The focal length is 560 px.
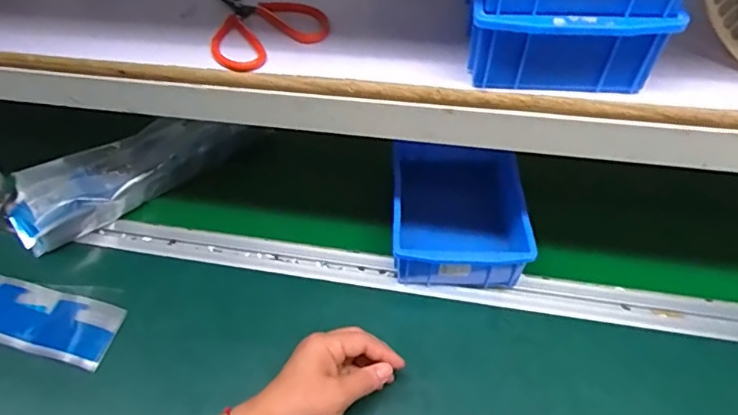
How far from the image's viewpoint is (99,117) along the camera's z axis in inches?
31.43

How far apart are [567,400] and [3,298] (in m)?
0.569

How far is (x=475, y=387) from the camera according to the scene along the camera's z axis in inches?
20.41

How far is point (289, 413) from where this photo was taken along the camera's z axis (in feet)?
1.421

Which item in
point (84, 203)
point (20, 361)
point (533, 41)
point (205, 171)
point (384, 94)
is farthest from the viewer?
point (205, 171)

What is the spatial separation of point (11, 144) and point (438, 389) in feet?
2.306

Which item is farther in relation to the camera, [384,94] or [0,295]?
[0,295]

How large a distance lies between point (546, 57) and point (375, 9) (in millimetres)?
192

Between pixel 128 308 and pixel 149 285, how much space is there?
0.033 meters

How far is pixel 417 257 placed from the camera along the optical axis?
540mm

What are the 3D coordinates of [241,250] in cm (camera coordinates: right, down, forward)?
(-14.5, 4.9, 61.6)

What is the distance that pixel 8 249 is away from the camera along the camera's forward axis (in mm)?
589

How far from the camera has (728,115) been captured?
415mm

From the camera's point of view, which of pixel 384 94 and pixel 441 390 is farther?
pixel 441 390

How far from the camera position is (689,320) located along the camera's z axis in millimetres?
558

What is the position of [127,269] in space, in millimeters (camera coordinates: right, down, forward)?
(-270, 70, 597)

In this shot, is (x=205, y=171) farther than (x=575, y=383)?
Yes

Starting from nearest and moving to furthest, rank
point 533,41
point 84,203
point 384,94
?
point 533,41 < point 384,94 < point 84,203

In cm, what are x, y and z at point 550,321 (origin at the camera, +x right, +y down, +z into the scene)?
(17.4, 11.1, 55.7)

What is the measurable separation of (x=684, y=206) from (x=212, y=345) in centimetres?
67.6

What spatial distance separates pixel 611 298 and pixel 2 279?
0.636 m

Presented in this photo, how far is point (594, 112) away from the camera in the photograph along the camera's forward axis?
0.430 m

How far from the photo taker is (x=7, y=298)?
557 millimetres
